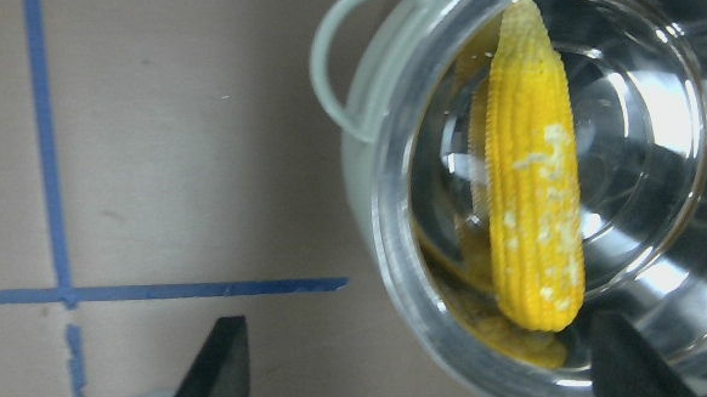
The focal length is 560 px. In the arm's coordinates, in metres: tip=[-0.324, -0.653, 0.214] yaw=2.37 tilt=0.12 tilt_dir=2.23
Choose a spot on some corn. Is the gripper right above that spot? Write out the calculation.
Corn: pixel (529, 147)
Going straight down, the gripper lands at: (377, 233)
Error right in the image ≈ 0.084 m
Error up in the image ≈ 0.027 m
Image right, in the arm's axes = (cos(yaw), sin(yaw)) = (cos(2.37), sin(2.37)) = (-0.717, 0.697)
Image up, in the arm's axes = (-sin(yaw), cos(yaw)) = (-0.697, -0.717)
Move = error right × image right + error up × image up = 0.084 × (-0.717, 0.697) + 0.027 × (-0.697, -0.717) = (-0.079, 0.039) m
Goal = tip + move = (-0.324, -0.653) + (-0.079, 0.039) = (-0.403, -0.614) m
Distance to move = √((-0.079)² + 0.039²) = 0.088 m
Lined up (within 0.02 m)? 0.088 ≥ 0.02, so no
